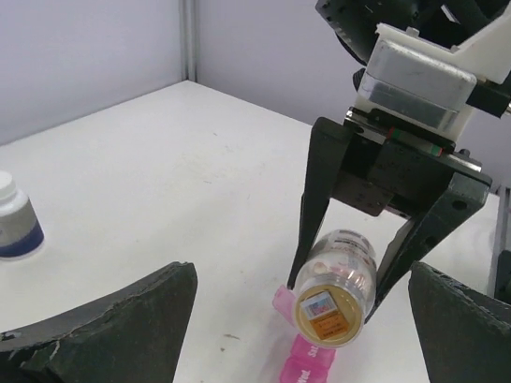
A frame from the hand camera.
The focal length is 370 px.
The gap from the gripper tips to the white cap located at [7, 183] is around 35.4 centimeters.
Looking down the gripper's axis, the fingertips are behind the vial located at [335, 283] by 2.0 centimeters.
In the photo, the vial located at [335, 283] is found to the right of the gripper.
